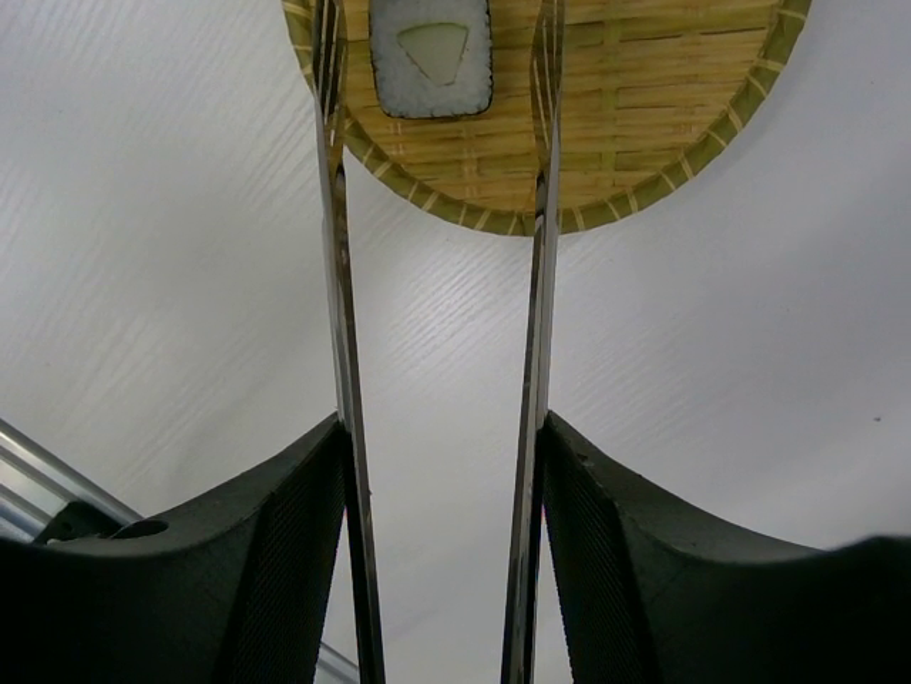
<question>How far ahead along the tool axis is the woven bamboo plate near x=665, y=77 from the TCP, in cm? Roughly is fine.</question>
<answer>12 cm</answer>
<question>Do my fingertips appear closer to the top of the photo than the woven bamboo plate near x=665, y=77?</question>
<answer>no</answer>
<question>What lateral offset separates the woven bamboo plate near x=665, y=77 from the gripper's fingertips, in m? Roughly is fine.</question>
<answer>0.08 m right</answer>
